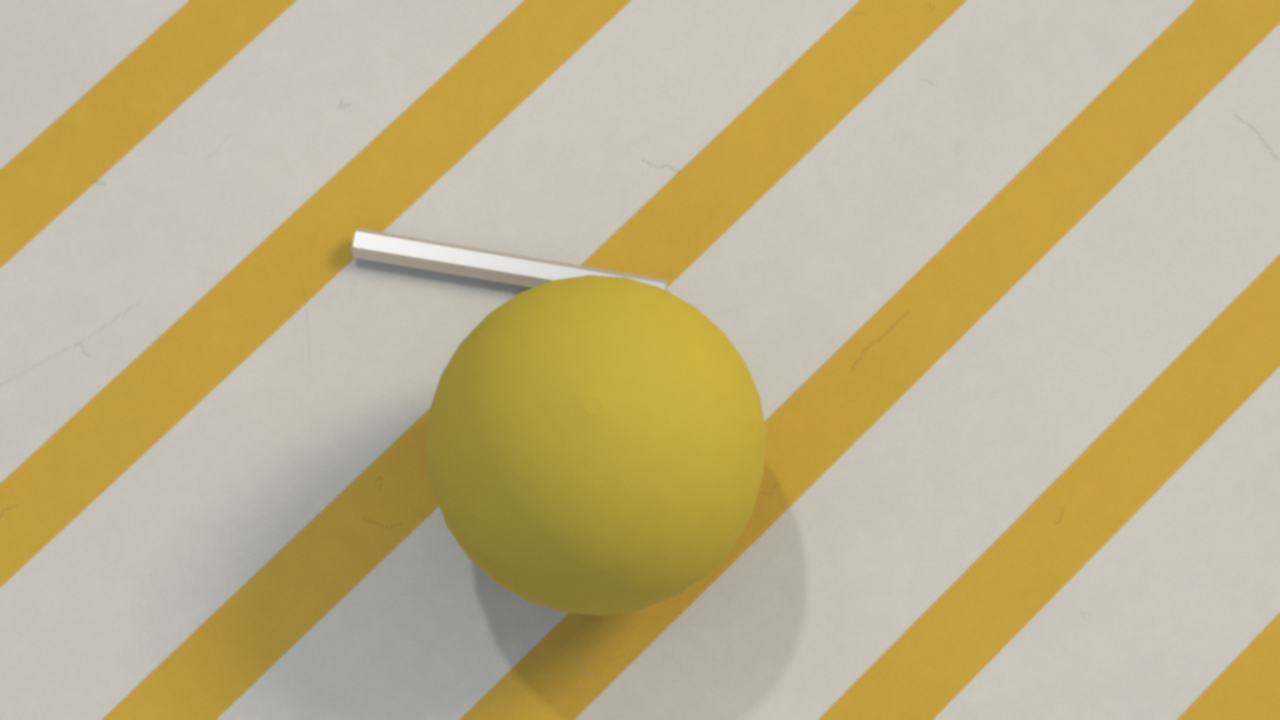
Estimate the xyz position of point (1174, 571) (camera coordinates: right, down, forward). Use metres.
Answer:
(0.077, 0.030, 0.404)

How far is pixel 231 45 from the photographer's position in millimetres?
424

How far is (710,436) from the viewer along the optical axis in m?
0.367

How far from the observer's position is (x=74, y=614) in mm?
403

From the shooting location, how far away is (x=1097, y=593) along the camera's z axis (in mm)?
403

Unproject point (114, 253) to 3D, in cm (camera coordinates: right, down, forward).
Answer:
(-7.8, -1.6, 41.6)

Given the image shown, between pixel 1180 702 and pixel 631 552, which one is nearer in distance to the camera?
pixel 631 552

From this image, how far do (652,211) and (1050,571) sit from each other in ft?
0.258

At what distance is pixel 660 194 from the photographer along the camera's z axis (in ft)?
1.372

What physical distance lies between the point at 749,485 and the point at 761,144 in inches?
2.61

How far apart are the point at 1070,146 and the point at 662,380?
89mm

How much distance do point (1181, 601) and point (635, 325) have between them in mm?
94

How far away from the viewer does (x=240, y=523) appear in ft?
1.332

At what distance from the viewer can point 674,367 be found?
14.45 inches

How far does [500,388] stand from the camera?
1.204 ft

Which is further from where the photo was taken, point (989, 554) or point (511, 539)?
point (989, 554)
